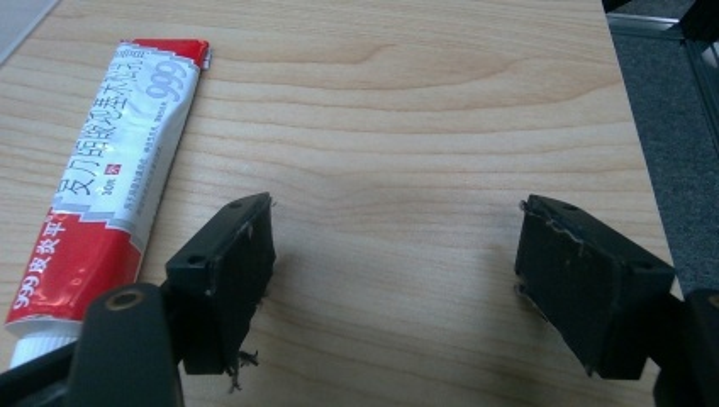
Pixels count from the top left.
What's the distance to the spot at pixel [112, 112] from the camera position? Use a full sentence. The depth of the spot at pixel [112, 112] is 11.4 centimeters.
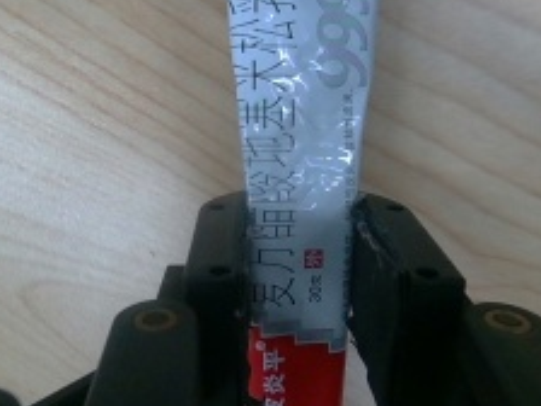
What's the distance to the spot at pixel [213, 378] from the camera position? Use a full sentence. The depth of the spot at pixel [213, 378] is 8.1 centimeters.
